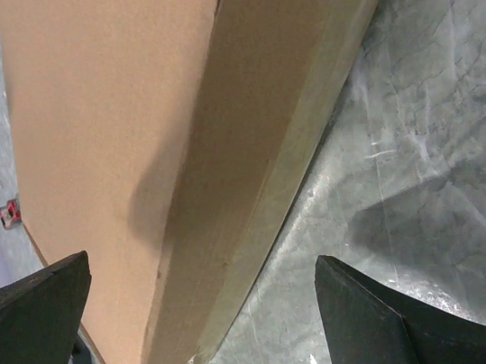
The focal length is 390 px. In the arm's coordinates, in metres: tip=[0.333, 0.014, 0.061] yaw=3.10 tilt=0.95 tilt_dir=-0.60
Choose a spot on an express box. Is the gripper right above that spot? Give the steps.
Express box: pixel (127, 135)
Going straight down, the gripper lands at: (250, 243)
Gap right in the picture ≈ -0.026 m
Gap up in the picture ≈ 0.047 m
Picture right, in the arm's axes = (cos(yaw), sin(yaw)) = (cos(3.10), sin(3.10)) = (-0.999, 0.042)
Picture up, in the arm's axes = (-sin(yaw), cos(yaw)) = (-0.042, -0.999)
Move = gap right × picture right + gap up × picture up = -0.026 × (-0.999, 0.042) + 0.047 × (-0.042, -0.999) = (0.024, -0.048) m
New position = tip + move = (0.333, 0.014) + (0.024, -0.048) = (0.357, -0.034) m
Distance to move = √(0.024² + (-0.048)²) = 0.054 m
Lined up (within 0.02 m)? 0.054 ≥ 0.02, so no
